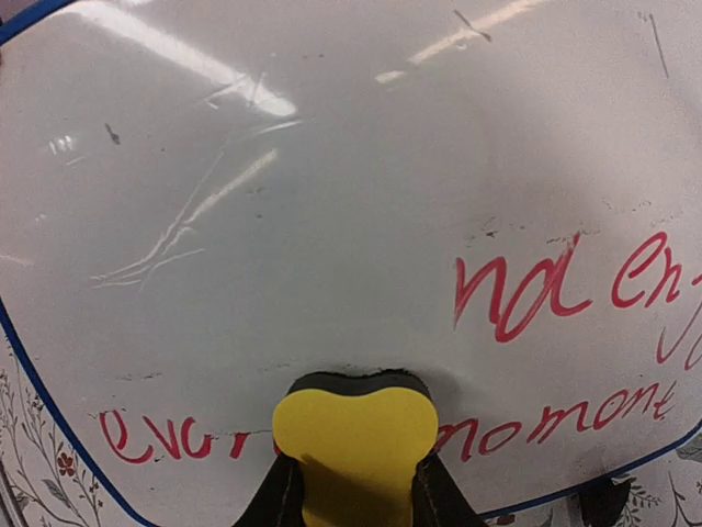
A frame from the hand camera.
Query: In this picture, how far from the camera is point column 236, row 471?
Result: 11.4 cm
Query: Point column 366, row 273 is how far from the camera?
Result: 8.7 cm
Query: Which one is more in the foreground, point column 500, row 481 or point column 323, row 316?
Result: point column 323, row 316
Query: Point column 366, row 273 is how far from point column 500, row 481?
Result: 10.9 cm
